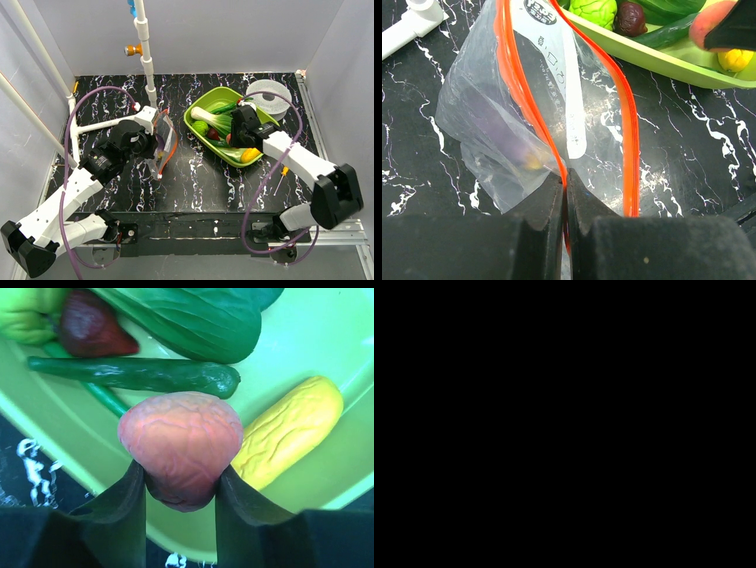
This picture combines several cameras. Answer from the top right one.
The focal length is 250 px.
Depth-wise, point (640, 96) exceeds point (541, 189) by 28.1 cm.
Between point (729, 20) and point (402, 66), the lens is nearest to point (729, 20).
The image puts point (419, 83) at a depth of 34.7 cm.
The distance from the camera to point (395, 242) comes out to 3.1 cm.
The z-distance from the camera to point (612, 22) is 33.9 cm.
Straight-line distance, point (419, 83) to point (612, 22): 27.6 cm.
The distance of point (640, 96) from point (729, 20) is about 14.2 cm.
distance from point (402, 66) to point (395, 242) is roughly 39.6 cm
